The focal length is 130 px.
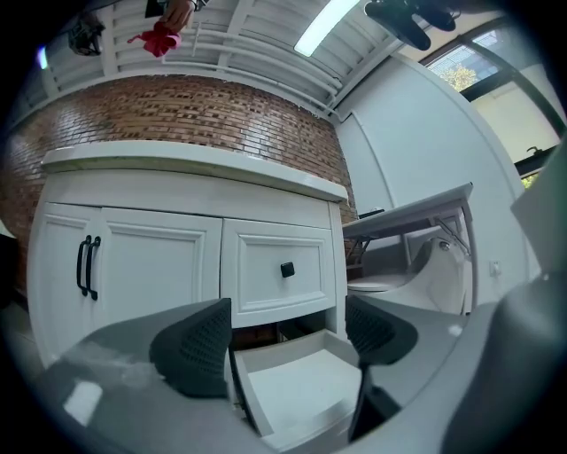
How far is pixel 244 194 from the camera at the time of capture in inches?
11.62

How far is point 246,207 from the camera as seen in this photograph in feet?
0.952

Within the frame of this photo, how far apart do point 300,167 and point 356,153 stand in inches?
27.79

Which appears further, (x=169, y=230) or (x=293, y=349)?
(x=293, y=349)

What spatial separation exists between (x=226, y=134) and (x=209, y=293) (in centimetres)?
104.0

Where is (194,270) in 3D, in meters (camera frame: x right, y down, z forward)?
(-0.170, 0.079, 0.216)

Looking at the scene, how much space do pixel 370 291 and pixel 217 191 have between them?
68.3 centimetres

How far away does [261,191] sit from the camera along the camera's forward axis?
0.315 metres

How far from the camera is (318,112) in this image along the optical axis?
1.419 metres

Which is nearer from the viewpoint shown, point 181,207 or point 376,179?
point 181,207

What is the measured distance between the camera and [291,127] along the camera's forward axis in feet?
3.642

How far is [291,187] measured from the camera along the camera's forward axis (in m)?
0.337

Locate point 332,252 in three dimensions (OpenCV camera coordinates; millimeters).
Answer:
(134, 69, 363)

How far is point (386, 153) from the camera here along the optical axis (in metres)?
0.933

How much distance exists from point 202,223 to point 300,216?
231 mm

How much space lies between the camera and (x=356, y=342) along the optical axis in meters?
0.063

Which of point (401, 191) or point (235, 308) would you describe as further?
point (401, 191)
